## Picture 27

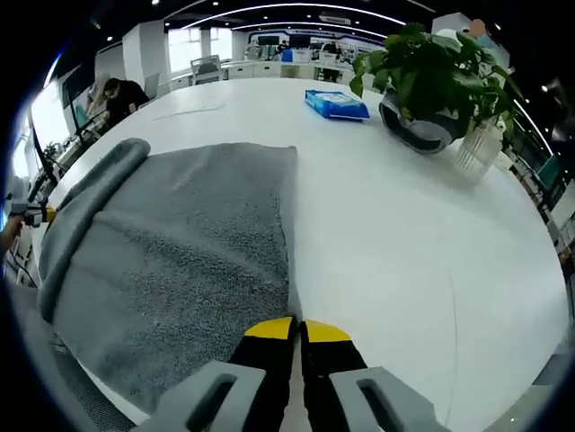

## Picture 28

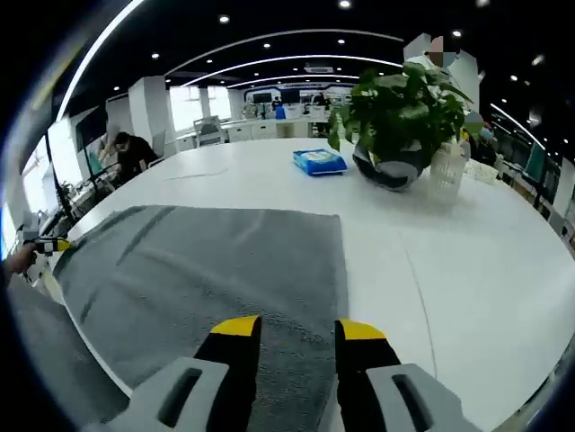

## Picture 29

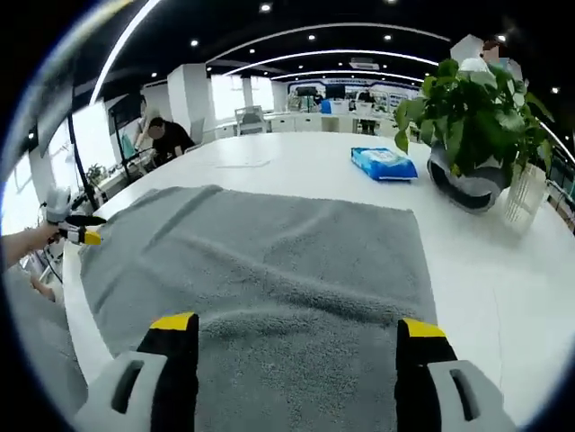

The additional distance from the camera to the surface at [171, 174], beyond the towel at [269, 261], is three hundred ninety-two millimetres.
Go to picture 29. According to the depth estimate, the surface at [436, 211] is two hundred forty-seven millimetres from the camera.
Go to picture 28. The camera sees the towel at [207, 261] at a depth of two hundred thirty-six millimetres.
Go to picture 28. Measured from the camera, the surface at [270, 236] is two hundred seventy-five millimetres away.
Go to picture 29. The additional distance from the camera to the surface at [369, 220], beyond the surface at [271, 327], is one hundred eight millimetres.
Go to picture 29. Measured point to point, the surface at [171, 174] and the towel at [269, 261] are six hundred forty millimetres apart.
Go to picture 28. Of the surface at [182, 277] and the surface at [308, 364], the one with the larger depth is the surface at [182, 277].
